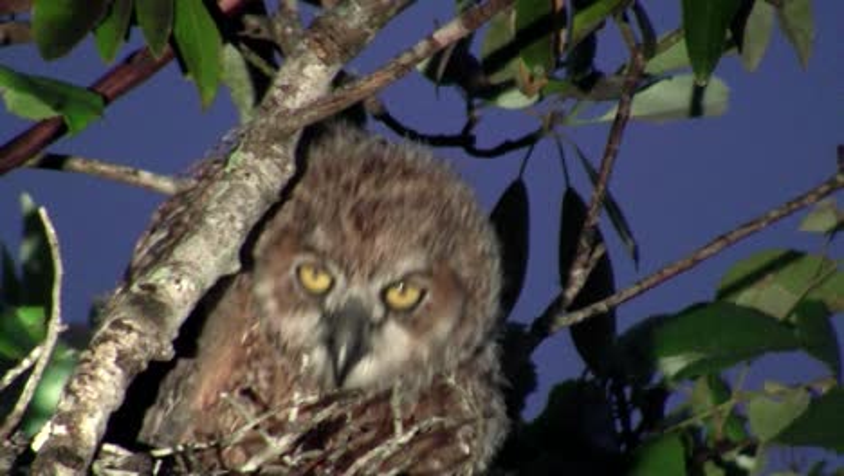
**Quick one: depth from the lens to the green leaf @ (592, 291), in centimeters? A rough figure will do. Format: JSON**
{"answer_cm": 81}

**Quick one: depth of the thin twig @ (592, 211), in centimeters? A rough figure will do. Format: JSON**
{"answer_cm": 70}

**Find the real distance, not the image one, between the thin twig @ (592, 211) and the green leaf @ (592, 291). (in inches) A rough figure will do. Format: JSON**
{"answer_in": 4}

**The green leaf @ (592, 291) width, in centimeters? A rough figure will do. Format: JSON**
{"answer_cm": 2}

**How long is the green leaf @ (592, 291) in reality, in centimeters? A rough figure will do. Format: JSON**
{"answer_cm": 8}

